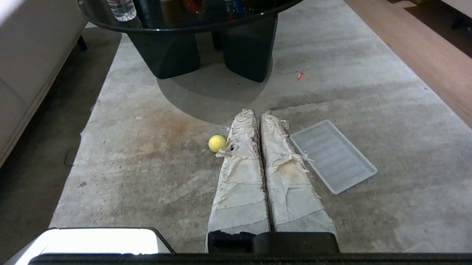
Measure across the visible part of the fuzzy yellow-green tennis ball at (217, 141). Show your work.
Real span ≈ 6.5 cm
Endpoints: (209, 147), (224, 137)
Apparent span = √((224 - 209)² + (147 - 137)²) = 18 px
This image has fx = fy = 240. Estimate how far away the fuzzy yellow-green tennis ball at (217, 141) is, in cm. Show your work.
Distance = focal length × real span / apparent span = 240 × 6.5 / 18 = 86.7 cm
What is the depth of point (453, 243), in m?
0.654
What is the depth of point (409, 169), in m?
0.801
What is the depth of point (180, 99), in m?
1.130
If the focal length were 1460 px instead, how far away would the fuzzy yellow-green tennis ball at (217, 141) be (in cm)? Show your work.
Distance = focal length × real span / apparent span = 1460 × 6.5 / 18 = 527.2 cm
